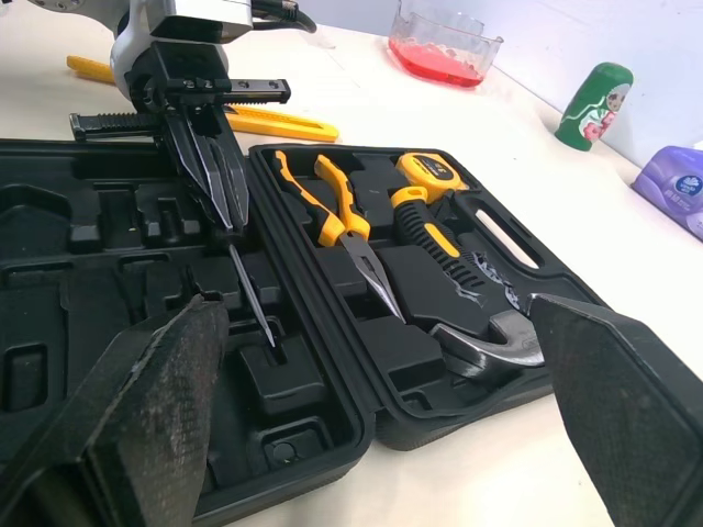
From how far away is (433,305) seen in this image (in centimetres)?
24.1

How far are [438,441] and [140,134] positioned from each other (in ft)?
0.760

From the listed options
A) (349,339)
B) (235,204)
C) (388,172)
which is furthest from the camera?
(388,172)

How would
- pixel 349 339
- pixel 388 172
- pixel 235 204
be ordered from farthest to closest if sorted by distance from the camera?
pixel 388 172, pixel 235 204, pixel 349 339

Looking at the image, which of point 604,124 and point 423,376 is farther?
point 604,124

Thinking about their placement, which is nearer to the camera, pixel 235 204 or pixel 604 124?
pixel 235 204

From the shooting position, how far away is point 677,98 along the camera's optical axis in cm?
58.3

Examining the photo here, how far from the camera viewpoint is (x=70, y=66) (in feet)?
1.215

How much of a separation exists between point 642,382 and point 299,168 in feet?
0.956

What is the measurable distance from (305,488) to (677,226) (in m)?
0.539

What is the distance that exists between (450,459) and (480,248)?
0.147m

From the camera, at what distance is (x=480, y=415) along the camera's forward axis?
0.631ft

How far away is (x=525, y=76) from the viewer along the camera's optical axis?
0.775 m

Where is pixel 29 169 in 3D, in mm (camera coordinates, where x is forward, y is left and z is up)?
(240, 183, 55)

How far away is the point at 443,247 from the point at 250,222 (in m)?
0.121

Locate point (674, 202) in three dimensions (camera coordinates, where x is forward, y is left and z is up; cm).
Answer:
(51.1, -38.1, 7.8)

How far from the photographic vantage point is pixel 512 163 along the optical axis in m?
0.500

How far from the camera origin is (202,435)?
0.082 m

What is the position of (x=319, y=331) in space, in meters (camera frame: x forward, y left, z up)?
(0.204, 0.017, -0.030)

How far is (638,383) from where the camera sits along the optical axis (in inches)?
2.51

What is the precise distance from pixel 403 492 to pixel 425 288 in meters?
0.109

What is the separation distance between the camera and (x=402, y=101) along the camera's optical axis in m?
0.552

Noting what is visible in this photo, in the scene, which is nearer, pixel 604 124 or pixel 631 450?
pixel 631 450
